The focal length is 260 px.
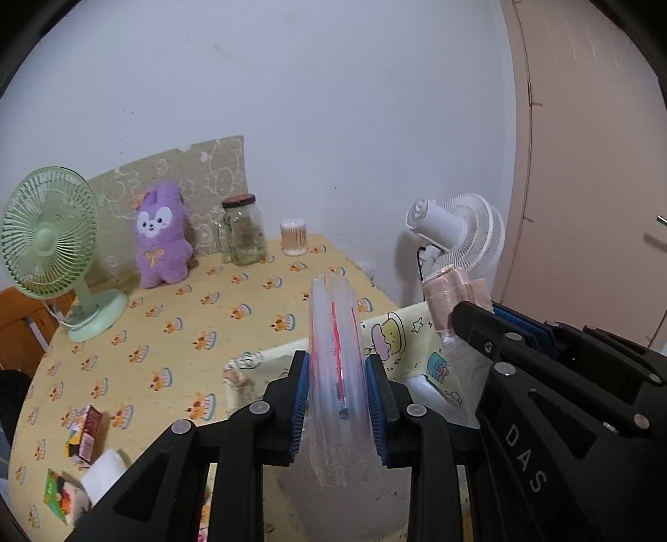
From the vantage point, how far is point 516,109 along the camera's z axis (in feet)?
2.406

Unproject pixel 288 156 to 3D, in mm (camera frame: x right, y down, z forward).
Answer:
(-110, -282, 591)

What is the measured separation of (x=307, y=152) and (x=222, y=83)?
283 mm

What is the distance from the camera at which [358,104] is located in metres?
0.592

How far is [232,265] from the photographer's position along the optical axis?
53.8cm

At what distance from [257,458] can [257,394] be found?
0.436 feet

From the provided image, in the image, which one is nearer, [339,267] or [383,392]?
[383,392]

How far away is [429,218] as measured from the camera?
0.613m

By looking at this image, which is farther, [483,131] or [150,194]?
[483,131]

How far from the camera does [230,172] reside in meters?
0.553

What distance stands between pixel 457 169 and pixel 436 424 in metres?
0.933

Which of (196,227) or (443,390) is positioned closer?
(443,390)

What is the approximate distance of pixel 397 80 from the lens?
592mm

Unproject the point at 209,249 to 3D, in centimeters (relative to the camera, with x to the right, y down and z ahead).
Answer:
(-31.2, -6.0, 60.3)

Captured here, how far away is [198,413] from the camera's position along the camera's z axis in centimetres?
22.2

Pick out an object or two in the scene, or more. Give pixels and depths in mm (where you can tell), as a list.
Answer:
- cotton-swab tub [294,238]: 553 mm
- purple plush rabbit [160,238]: 449 mm
- cartoon-print cloth [417,339]: 228 mm
- green desk fan [48,233]
- glass jar [243,232]

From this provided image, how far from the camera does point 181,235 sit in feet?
1.599

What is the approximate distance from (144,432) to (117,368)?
0.463ft
